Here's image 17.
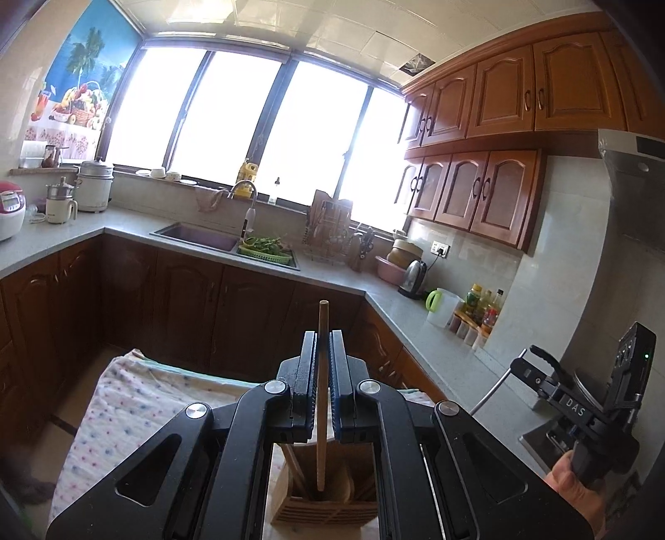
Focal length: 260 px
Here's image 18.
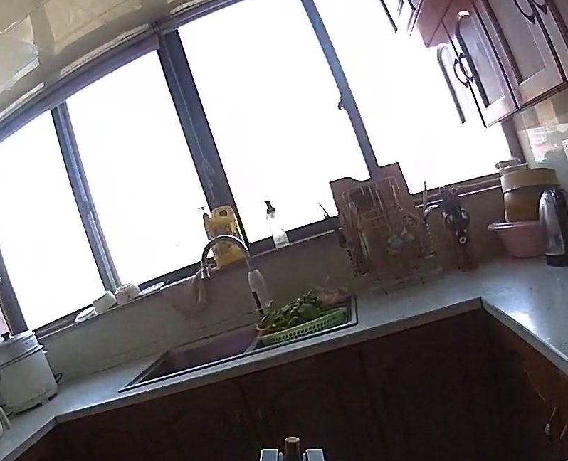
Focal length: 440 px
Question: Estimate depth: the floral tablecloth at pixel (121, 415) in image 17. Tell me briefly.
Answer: Roughly 0.29 meters from the viewpoint.

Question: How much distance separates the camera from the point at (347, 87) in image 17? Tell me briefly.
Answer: Roughly 1.62 meters.

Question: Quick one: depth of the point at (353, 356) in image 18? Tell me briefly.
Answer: Approximately 1.13 meters.

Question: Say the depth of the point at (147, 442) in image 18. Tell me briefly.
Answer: Around 1.22 meters.

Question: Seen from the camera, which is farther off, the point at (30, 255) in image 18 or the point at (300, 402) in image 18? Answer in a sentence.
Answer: The point at (30, 255) in image 18 is more distant.

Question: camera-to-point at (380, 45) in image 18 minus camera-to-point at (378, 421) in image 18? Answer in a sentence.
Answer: It's 0.70 meters farther away.

